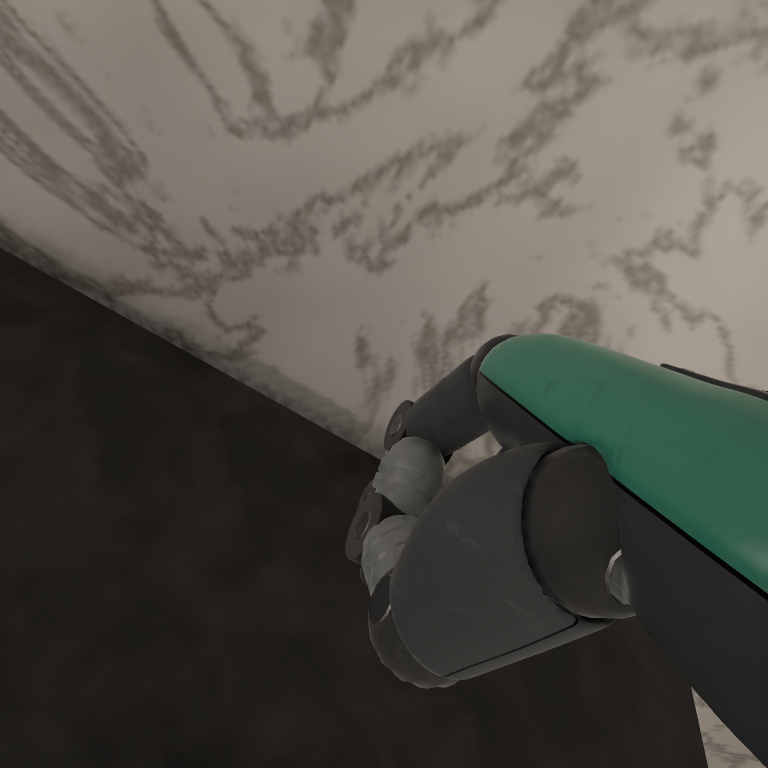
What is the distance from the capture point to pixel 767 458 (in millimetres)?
71

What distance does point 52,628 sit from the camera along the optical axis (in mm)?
330

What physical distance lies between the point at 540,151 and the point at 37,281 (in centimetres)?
44.5

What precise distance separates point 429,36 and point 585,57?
0.106m

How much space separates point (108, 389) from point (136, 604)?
7.18 inches

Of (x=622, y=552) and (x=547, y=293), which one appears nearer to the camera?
(x=622, y=552)

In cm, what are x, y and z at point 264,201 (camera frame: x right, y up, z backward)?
(-10.5, 16.0, -47.6)

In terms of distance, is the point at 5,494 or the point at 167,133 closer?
the point at 5,494

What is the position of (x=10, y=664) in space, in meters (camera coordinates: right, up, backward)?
(-0.213, -0.160, -0.309)

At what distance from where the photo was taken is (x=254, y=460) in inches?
18.82

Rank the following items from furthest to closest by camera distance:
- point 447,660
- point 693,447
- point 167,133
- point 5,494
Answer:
1. point 167,133
2. point 5,494
3. point 447,660
4. point 693,447

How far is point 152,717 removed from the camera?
1.067 feet

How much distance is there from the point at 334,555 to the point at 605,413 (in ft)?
1.290

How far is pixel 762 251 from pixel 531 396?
40.1cm

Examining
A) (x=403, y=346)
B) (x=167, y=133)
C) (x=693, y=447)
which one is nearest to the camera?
(x=693, y=447)

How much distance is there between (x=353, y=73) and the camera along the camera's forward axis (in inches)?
15.71

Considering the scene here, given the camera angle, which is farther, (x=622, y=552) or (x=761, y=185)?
(x=761, y=185)

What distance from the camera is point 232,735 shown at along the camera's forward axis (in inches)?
13.34

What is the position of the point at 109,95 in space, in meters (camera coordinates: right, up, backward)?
(-0.228, 0.239, -0.449)

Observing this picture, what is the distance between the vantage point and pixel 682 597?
0.237ft

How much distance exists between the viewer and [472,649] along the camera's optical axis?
10.9cm

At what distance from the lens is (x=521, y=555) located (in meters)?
0.094

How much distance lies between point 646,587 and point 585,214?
0.399 m
